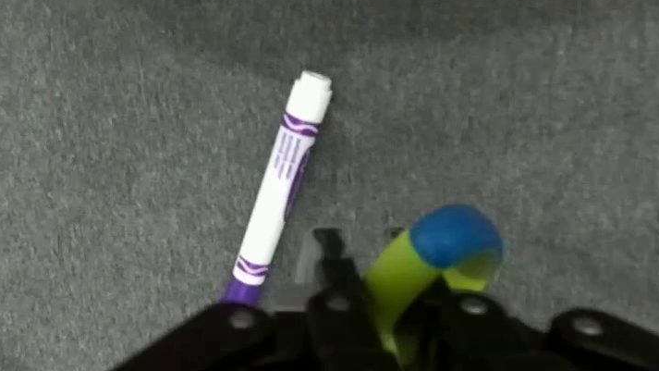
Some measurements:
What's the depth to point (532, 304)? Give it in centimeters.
29.6 cm from the camera.

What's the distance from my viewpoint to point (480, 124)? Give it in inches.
About 10.9 in from the camera.

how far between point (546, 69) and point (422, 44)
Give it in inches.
Just about 1.9 in.

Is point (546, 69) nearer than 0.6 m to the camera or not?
Yes.

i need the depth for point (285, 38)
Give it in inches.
10.8 in or so.

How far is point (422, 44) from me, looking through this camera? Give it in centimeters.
27.1 cm, roughly.

